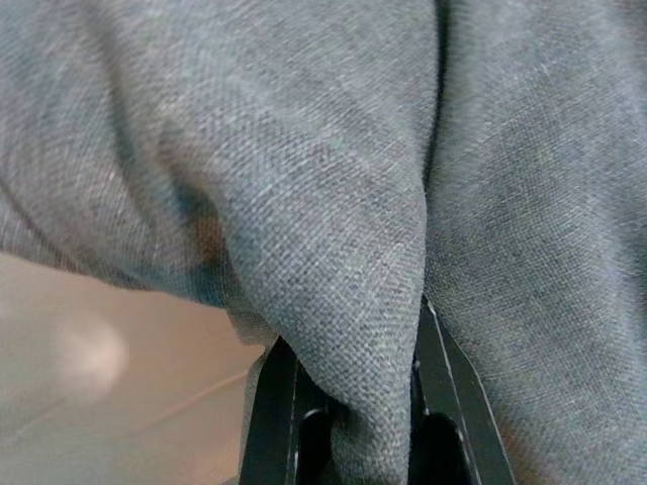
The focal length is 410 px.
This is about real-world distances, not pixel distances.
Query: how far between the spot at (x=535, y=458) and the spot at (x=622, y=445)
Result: approx. 1.8cm
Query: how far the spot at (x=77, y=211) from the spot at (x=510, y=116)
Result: approx. 8.0cm
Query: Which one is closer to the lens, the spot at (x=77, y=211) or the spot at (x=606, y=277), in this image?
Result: the spot at (x=77, y=211)
